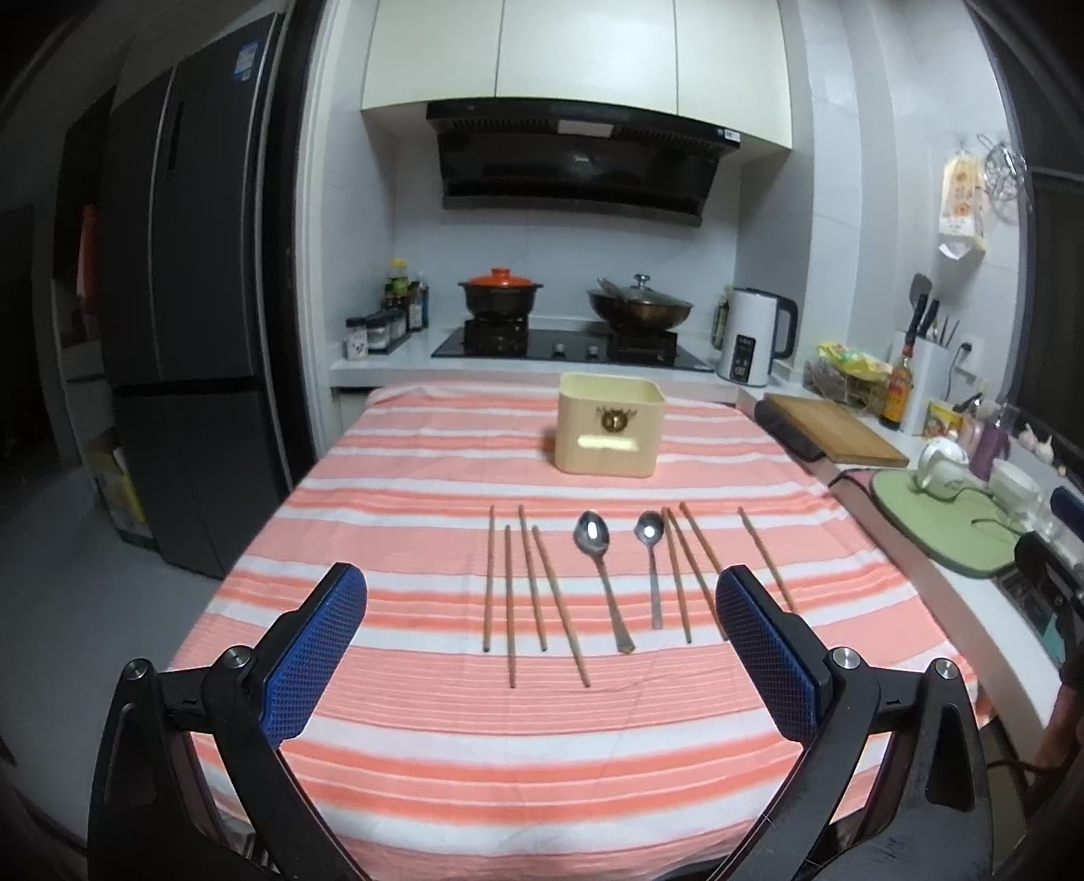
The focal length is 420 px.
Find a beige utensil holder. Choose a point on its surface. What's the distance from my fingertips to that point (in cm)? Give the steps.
Where the fingertips would meet: pixel (537, 557), depth ≈ 13.1 cm
Beige utensil holder: pixel (608, 417), depth ≈ 60.5 cm
Ahead = object depth − fingertip depth = 60.5 − 13.1 = 47.4 cm
Right of the fingertips ≈ 10.2 cm
Down from the fingertips ≈ -7.9 cm
Straight-line distance = √(ahead² + right² + down²) = √(47.4² + 10.2² + (-7.9)²) = 49.1 cm
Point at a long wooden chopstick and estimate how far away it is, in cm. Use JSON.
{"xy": [570, 631], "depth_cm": 37.0}
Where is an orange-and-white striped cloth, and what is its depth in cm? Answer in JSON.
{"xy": [438, 772], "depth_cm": 23.2}
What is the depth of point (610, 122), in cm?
87.1
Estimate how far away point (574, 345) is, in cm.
119.8
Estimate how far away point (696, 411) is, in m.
0.919
